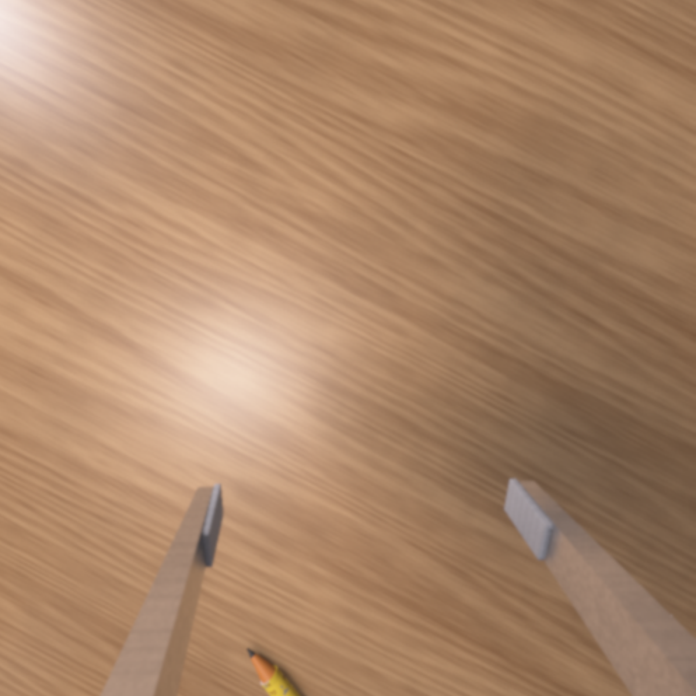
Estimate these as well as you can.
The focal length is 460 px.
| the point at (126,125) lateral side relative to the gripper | Left. |
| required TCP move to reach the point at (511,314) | 80 mm right, 12 mm up and 112 mm forward. |
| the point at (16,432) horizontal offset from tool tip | 147 mm left. |
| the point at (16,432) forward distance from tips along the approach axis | 115 mm. |
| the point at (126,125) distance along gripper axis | 148 mm. |
